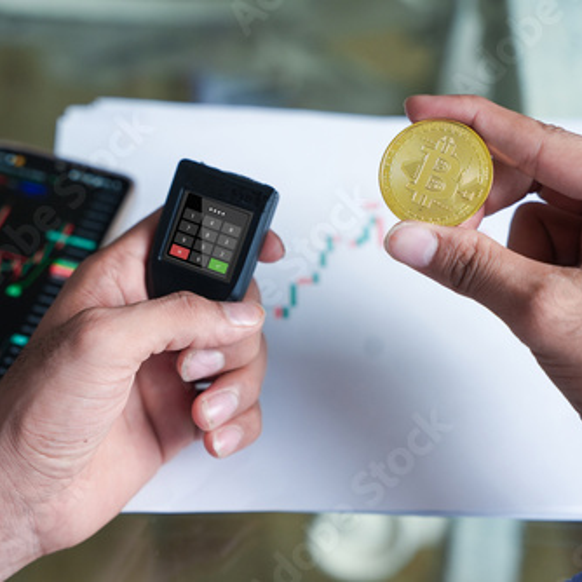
Input: Compared to 7.4 centimeters, is the gold bitcoin coin at pixel [436, 173] wider?
Output: No.
